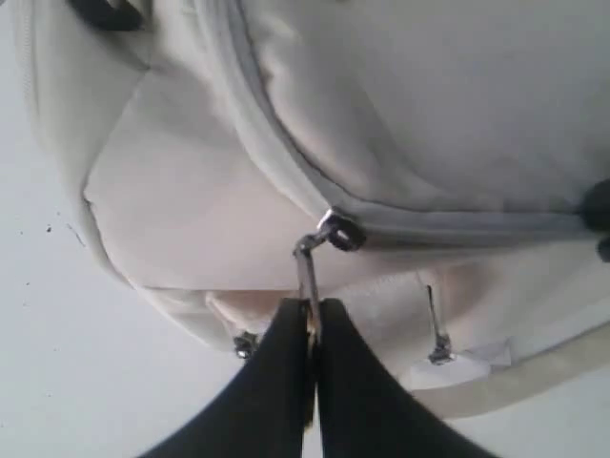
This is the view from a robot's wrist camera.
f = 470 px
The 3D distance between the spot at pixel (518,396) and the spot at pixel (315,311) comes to 9.0 inches.
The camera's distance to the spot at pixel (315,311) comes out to 4.2 inches.
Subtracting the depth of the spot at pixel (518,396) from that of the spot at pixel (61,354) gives 3.6 inches.
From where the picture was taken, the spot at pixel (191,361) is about 13.3 inches away.
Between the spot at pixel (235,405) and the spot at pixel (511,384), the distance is 10.2 inches.
